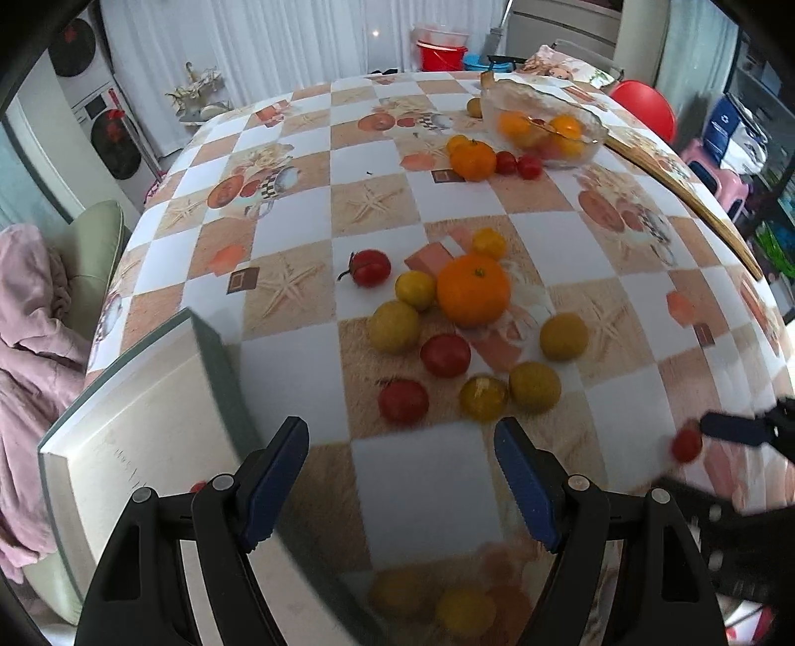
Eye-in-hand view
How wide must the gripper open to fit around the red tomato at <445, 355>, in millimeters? ~24 millimeters
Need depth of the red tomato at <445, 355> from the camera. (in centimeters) ~14.0 centimeters
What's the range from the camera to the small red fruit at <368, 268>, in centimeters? ~16.4 centimeters
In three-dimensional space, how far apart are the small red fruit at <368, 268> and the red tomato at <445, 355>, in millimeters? ~65 millimeters
